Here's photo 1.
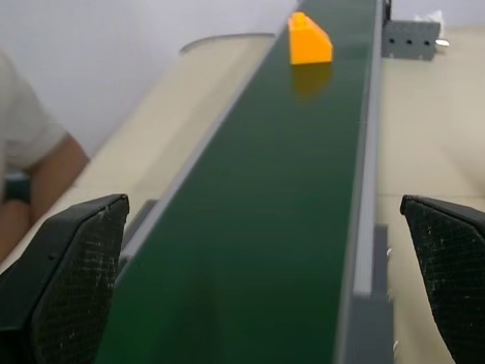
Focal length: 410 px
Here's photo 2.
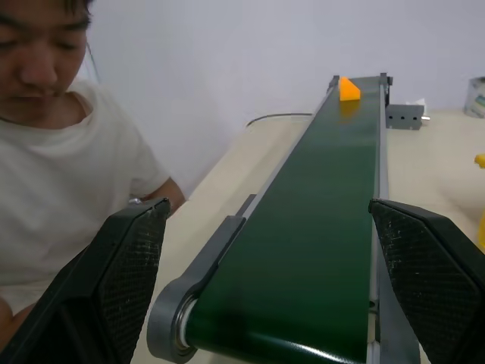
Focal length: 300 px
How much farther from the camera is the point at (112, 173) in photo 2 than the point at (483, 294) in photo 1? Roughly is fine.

51 cm

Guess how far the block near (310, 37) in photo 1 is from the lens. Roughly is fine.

31 cm

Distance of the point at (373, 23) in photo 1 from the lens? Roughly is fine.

39 cm

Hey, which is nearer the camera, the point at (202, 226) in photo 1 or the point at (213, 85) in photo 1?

The point at (202, 226) in photo 1

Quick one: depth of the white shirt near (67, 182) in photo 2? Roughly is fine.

50 cm

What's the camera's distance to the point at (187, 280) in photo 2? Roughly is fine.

15 cm

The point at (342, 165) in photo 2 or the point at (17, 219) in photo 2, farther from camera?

The point at (17, 219) in photo 2

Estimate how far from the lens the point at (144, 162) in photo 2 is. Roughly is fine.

67 cm

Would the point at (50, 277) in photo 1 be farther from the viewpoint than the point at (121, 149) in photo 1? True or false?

False

